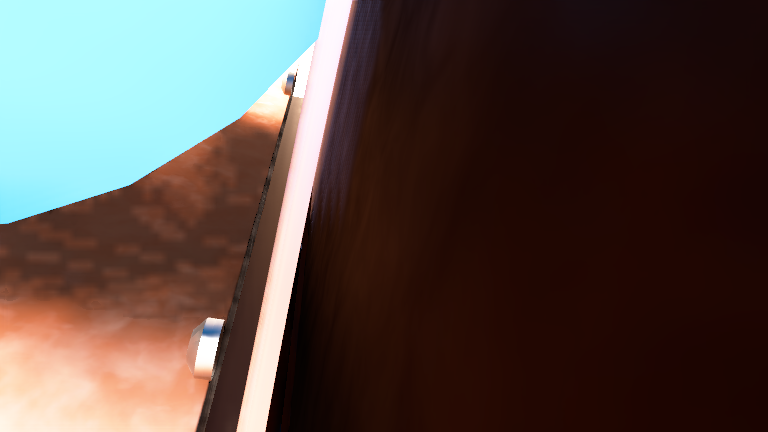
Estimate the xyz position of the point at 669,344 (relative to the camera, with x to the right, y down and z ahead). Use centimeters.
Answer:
(3.6, 1.6, 6.6)

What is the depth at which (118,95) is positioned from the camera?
0.617 feet

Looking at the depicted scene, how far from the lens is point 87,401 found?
39.7 centimetres

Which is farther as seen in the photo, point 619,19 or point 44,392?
point 44,392

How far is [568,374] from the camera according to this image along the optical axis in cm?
8.6

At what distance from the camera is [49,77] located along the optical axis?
183 mm

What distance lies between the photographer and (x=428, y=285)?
0.169 meters

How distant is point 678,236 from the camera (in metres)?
0.068

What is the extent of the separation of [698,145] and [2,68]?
0.211 m

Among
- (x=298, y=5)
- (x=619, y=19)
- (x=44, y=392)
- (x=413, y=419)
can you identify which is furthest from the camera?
(x=44, y=392)

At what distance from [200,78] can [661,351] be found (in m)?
0.171

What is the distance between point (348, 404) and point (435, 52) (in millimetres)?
171

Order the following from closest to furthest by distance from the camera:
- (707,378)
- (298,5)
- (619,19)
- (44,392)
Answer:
1. (707,378)
2. (619,19)
3. (298,5)
4. (44,392)

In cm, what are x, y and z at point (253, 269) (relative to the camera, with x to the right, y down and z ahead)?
(-18.9, 7.7, 75.1)

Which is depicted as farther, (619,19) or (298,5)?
(298,5)

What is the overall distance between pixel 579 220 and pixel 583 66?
0.103 ft

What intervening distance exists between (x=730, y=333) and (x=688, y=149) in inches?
0.98

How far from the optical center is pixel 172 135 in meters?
0.197

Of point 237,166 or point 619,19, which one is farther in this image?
point 237,166

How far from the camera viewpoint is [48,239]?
54.0 centimetres

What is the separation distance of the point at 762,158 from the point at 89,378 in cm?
47.1

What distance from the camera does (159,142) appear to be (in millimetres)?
198

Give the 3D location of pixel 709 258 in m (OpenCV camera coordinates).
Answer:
(0.039, 0.005, 0.063)
